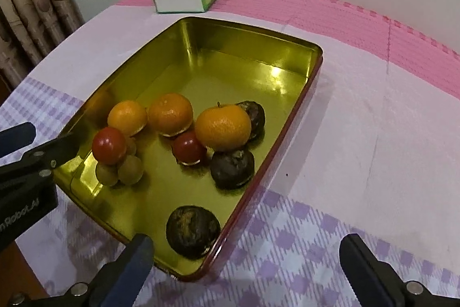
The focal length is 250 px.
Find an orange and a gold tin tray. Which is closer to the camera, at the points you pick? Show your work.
Orange: at (222, 128), depth ≈ 17.5 cm
Gold tin tray: at (208, 61), depth ≈ 28.1 cm
Compare the depths: 17.5 < 28.1
Answer: orange
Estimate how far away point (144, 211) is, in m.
0.195
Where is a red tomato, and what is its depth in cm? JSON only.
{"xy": [110, 143], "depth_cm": 17.5}
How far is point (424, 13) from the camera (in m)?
0.298
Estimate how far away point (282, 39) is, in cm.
23.5
